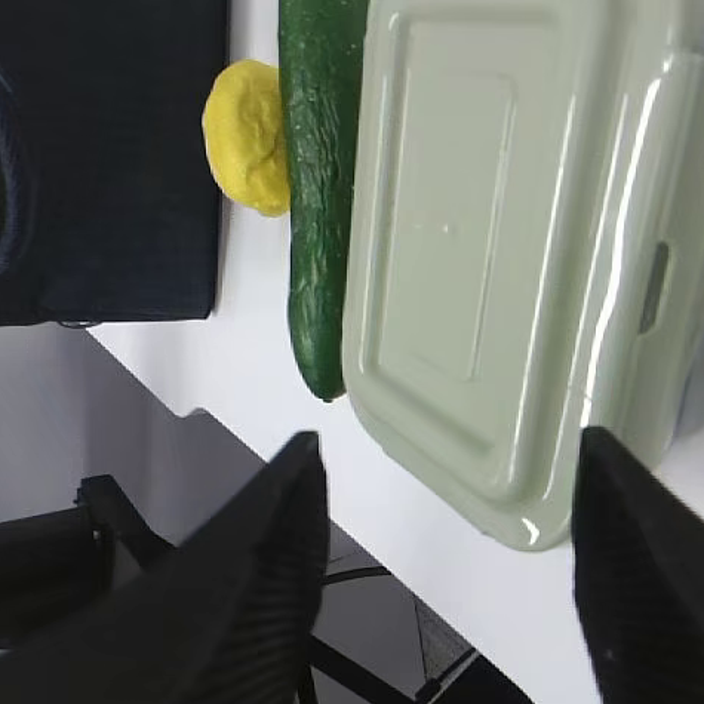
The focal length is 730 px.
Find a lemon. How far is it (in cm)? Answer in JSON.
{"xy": [245, 141], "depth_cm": 30.8}
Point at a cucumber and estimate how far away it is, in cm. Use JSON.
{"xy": [320, 27], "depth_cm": 26.1}
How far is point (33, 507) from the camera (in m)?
0.876
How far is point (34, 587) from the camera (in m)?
0.564
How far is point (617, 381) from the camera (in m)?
0.147
